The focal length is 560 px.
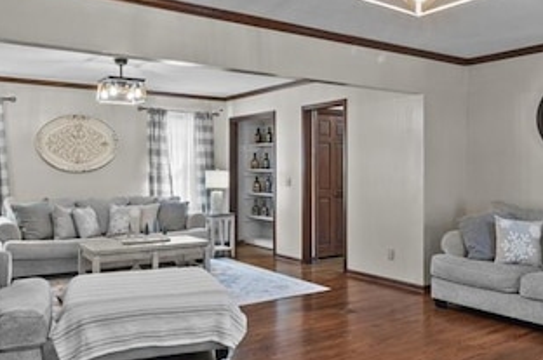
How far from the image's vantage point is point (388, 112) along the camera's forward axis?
611 cm

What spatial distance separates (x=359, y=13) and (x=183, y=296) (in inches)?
96.9

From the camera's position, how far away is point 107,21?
376 cm

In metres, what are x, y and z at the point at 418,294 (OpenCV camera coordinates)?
(1.50, 1.17, 5.54)

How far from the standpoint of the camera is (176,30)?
4.03 metres

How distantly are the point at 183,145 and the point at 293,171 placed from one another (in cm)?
200

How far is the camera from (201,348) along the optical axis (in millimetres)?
3511

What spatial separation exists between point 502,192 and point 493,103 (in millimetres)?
930

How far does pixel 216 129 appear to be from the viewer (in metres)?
9.09

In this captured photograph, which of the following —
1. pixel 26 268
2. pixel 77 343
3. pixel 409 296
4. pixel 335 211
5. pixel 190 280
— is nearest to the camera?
pixel 77 343

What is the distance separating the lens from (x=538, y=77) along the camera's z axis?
530cm

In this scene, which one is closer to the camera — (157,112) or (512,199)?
(512,199)

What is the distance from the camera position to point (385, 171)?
20.2ft

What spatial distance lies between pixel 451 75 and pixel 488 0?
1945 mm

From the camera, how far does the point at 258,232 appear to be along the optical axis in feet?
30.6

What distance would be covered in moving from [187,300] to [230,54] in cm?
187

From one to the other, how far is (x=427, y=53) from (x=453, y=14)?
4.16ft

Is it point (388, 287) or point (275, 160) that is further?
point (275, 160)

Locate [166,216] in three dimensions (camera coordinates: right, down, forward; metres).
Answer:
(-1.40, 0.50, 7.51)

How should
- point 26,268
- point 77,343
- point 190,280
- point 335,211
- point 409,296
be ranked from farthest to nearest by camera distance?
point 335,211 → point 26,268 → point 409,296 → point 190,280 → point 77,343

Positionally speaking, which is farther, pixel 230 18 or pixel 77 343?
pixel 230 18

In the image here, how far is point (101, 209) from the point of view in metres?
7.44

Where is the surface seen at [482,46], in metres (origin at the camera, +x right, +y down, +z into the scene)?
(2.04, -1.28, 5.34)
